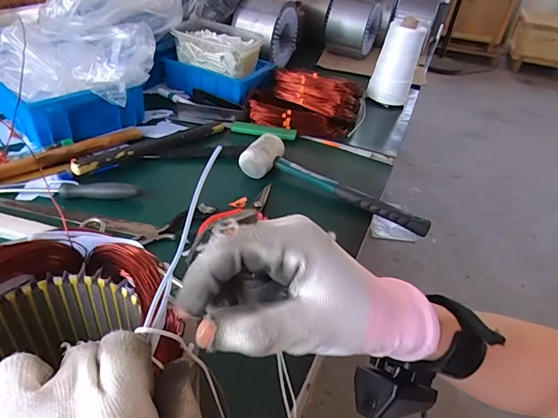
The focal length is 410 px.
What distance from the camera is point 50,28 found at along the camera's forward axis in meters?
0.632

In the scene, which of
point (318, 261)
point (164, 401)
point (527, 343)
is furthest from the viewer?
point (527, 343)

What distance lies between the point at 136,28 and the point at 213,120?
190 mm

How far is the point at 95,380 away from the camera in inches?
6.42

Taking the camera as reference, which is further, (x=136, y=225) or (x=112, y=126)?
(x=112, y=126)

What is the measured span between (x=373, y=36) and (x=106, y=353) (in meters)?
1.130

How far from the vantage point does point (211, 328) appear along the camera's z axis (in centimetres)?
18.4

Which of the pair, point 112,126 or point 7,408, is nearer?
point 7,408

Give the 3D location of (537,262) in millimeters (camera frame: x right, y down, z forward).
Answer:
(1042, 216, 1677)

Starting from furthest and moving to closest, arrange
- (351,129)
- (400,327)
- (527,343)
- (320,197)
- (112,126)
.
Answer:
(351,129) > (112,126) > (320,197) > (527,343) > (400,327)

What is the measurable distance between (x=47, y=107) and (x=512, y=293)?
1630 mm

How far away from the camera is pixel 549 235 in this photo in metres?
1.831

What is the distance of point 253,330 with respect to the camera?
18.9cm

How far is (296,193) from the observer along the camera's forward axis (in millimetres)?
613

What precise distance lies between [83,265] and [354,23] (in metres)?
0.990

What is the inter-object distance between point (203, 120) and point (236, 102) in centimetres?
7.4

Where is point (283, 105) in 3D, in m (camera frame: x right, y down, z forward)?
(0.008, -0.187, 0.740)

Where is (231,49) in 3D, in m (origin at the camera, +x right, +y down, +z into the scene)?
(-0.087, -0.290, 0.739)

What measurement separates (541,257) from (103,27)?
1.778 metres

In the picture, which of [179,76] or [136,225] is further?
[179,76]

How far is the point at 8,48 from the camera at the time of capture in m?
0.564

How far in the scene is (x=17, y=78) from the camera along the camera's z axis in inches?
22.26

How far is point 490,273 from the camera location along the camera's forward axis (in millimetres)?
1600
